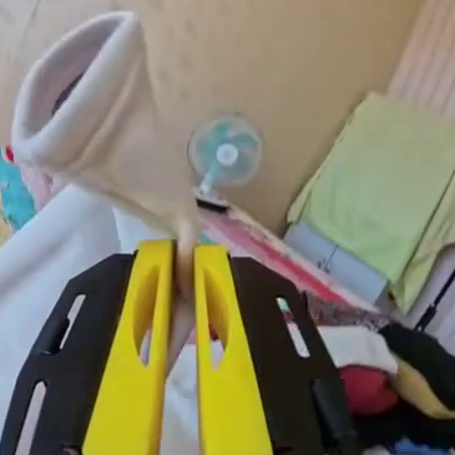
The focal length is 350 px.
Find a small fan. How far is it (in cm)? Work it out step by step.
Pixel: (226, 152)
Edge pixels: (219, 119), (232, 187)
Span in the image = sqrt((232 - 219)^2 + (187 - 119)^2) = 69 px
True span ≈ 31.6 cm
Distance = focal length * true span / span in the image = 350 * 31.6 / 69 = 160.3 cm
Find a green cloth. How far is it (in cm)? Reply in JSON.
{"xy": [394, 191], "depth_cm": 192.4}
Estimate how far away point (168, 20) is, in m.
1.338
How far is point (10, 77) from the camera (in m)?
1.157
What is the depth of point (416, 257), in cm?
183.9
